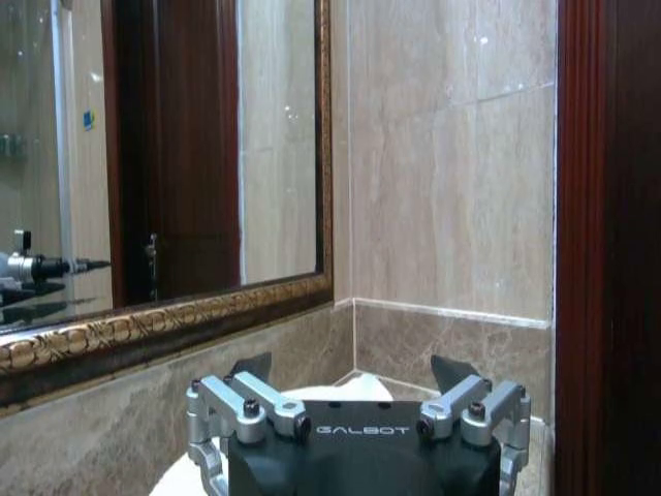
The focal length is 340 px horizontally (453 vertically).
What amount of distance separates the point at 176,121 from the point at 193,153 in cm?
15.3

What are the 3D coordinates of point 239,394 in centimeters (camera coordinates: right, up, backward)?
(-4.1, -4.6, -14.6)

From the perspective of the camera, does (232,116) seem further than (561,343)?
Yes

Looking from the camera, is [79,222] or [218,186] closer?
[218,186]

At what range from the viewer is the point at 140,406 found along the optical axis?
37.4 centimetres

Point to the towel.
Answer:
(346, 391)

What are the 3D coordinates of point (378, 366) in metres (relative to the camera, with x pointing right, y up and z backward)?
(0.092, -0.180, -0.704)

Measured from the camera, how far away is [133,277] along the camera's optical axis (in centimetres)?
134.6

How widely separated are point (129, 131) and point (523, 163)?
1401 mm

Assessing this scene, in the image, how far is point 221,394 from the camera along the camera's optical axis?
13.6 centimetres

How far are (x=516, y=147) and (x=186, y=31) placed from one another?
1.171m

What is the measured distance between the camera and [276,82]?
889 mm

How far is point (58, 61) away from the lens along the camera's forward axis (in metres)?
1.572

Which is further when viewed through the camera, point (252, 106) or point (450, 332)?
point (252, 106)

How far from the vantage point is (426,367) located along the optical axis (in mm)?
644

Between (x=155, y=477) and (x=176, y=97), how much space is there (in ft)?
3.791

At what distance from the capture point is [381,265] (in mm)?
713

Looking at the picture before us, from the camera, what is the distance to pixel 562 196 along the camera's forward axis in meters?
0.513
